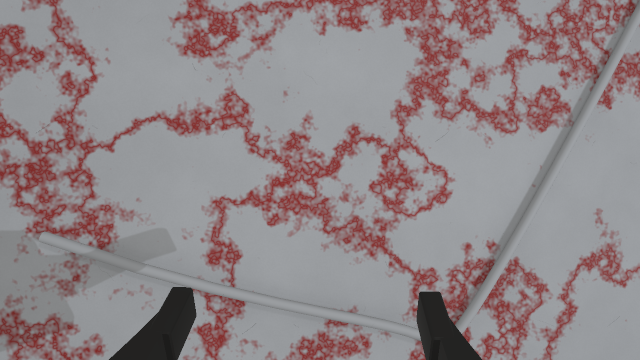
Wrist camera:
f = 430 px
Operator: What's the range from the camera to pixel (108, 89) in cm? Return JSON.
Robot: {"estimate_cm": 23.2}
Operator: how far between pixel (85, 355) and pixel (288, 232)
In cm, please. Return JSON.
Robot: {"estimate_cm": 12.8}
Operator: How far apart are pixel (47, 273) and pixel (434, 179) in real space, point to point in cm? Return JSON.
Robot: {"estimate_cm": 22.0}
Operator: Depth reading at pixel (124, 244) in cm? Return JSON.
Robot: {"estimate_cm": 23.3}
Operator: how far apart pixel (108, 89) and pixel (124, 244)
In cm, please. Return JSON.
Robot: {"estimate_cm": 8.5}
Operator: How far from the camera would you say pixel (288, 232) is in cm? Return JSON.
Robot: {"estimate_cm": 24.2}
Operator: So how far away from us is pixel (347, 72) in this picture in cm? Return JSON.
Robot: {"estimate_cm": 24.4}
